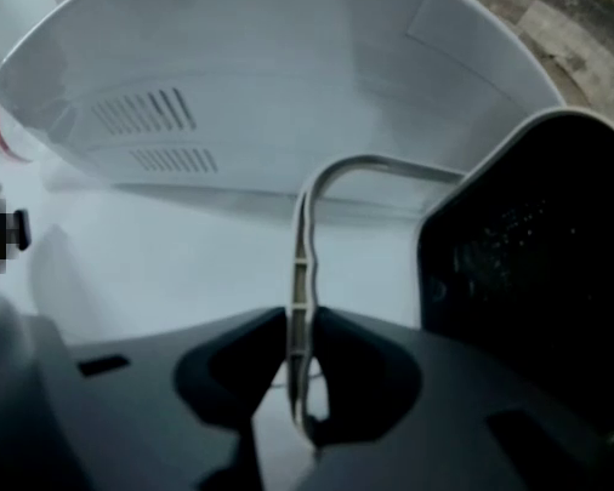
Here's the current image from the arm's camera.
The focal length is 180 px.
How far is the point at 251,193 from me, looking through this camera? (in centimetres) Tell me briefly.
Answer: Somewhere near 28.3 centimeters.
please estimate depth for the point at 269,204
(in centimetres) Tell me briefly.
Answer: Roughly 28.6 centimeters.
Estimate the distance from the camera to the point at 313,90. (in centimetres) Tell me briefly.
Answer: The depth is 10.4 centimeters.
